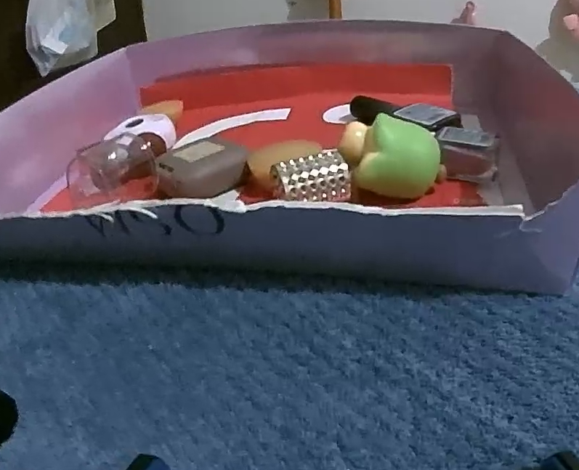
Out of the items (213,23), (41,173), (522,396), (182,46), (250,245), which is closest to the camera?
(522,396)

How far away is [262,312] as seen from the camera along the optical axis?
157 mm

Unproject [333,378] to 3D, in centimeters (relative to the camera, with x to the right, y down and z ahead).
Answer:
(1.3, 4.3, 12.9)

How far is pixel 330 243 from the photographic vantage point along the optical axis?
0.149 m

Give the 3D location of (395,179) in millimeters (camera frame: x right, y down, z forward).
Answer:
(46, -25, 191)

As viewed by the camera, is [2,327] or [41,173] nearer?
[2,327]

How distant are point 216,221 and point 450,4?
132.1 centimetres

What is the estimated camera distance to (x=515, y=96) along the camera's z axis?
0.244m

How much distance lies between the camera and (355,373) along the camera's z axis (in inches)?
5.10

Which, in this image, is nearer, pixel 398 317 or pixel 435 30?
pixel 398 317

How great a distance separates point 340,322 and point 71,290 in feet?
0.404

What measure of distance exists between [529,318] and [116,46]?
1.480m

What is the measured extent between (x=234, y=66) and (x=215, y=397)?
28.8cm

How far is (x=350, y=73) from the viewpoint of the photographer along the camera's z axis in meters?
0.325

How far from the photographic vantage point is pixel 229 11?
4.421 ft

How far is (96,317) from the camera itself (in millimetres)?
167

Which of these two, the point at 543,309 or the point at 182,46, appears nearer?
the point at 543,309

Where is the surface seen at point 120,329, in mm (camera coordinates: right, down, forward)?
(-66, 33, 160)

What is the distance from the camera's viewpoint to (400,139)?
0.620ft

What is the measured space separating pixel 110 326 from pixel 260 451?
0.084 m

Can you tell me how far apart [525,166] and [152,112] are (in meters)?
0.262

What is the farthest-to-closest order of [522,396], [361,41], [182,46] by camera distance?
[182,46], [361,41], [522,396]

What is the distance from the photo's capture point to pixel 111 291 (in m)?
0.179
